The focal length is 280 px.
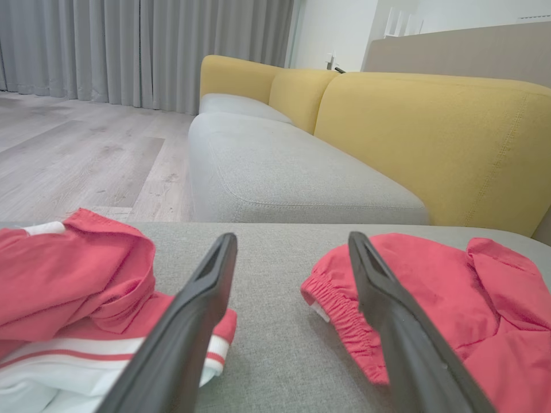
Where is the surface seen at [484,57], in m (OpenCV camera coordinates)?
(0.760, -0.544, 0.976)

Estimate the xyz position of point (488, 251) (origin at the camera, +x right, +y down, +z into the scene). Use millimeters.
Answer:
(240, 50, 297)

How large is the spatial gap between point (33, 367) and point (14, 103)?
10.776ft

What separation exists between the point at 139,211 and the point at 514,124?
1.20 metres

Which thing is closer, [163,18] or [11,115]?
[11,115]

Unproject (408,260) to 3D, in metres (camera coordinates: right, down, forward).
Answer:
(0.150, 0.060, 0.304)

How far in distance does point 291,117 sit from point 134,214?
1273mm

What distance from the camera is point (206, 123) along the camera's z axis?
117.6 cm

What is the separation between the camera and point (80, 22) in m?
2.82

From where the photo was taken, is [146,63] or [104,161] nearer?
[104,161]

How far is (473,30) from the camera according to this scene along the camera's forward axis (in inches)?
40.26

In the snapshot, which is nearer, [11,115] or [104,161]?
[104,161]

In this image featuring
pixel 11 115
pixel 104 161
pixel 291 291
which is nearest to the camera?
pixel 291 291

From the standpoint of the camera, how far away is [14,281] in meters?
0.15

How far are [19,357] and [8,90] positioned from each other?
3.93 meters

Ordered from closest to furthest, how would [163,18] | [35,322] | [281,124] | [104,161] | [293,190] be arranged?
[35,322] → [293,190] → [281,124] → [104,161] → [163,18]

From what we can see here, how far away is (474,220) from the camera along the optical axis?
26.82 inches

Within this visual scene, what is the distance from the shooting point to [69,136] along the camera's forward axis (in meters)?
1.83

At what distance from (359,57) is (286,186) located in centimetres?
156.2

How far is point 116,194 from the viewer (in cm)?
121.1

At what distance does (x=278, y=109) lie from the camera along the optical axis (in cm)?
230.5

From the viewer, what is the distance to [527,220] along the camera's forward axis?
0.71 m

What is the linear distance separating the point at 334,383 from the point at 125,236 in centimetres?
17.0
